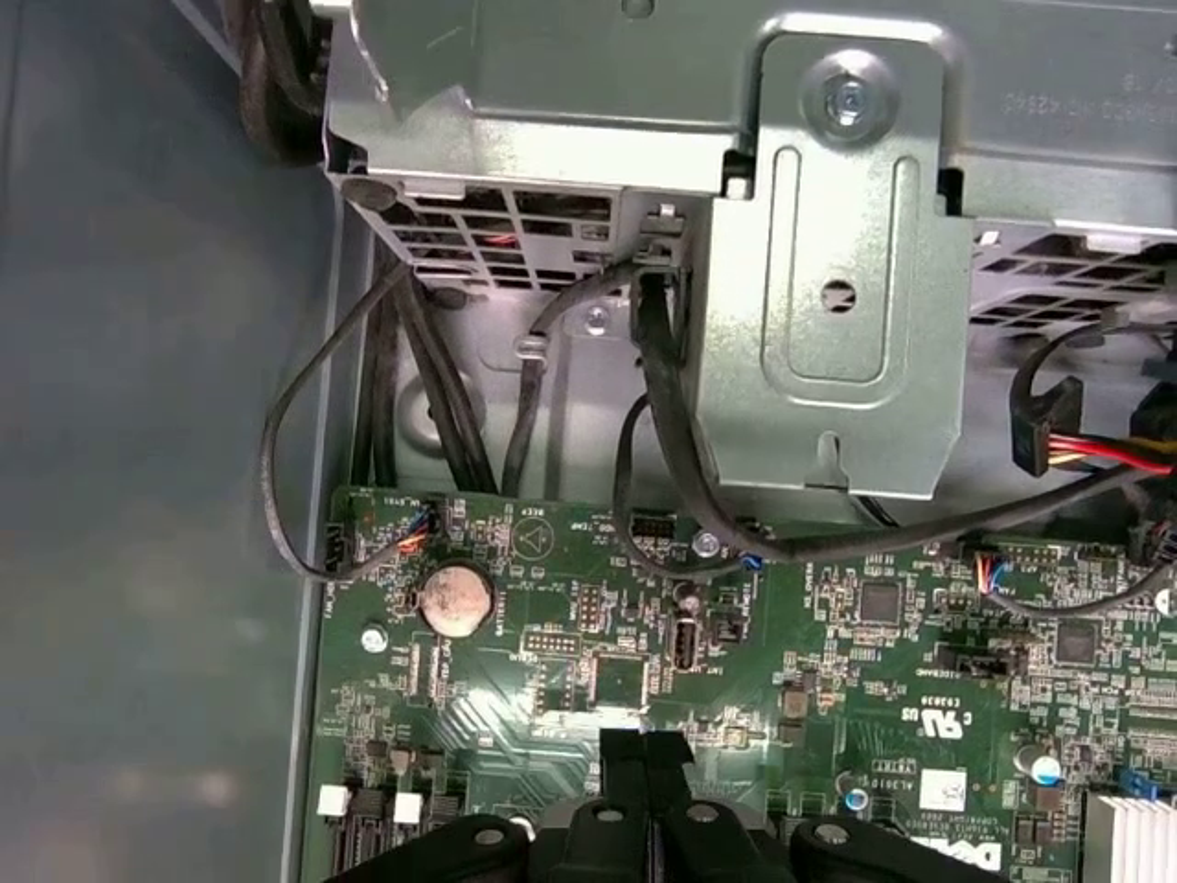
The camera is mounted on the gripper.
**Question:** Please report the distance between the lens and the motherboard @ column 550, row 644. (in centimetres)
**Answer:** The camera is 21.2 cm from the motherboard @ column 550, row 644.

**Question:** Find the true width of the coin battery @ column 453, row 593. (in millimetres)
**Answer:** It measures about 22 mm.

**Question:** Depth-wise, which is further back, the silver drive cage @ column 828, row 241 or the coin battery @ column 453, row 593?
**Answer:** The coin battery is farther.

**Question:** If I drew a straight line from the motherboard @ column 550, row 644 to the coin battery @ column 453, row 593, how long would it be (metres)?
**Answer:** 0.032 m

